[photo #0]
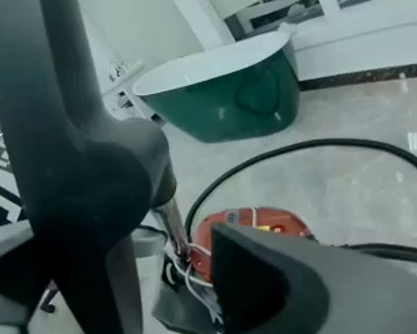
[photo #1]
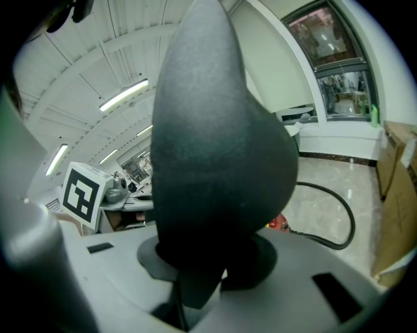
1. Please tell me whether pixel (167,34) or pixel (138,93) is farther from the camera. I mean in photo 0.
pixel (167,34)
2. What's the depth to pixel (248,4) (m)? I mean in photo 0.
approximately 1.28 m
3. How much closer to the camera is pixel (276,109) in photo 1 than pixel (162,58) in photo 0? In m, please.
0.73 m
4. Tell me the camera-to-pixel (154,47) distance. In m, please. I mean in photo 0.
approximately 1.89 m
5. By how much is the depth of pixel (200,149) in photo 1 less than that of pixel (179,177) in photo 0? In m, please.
1.41 m
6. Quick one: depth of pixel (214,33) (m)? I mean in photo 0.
approximately 1.43 m
